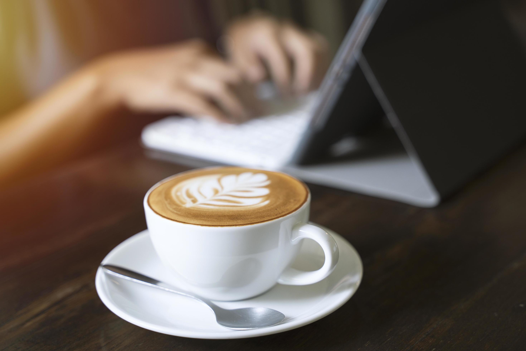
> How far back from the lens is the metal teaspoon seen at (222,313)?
39.5 cm
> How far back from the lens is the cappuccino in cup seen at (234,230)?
38.5 cm
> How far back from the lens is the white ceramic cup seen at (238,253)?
39.4 cm
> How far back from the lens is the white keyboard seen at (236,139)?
71.6 cm
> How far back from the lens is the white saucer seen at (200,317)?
39.7 cm
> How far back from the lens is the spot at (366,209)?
55.1 cm
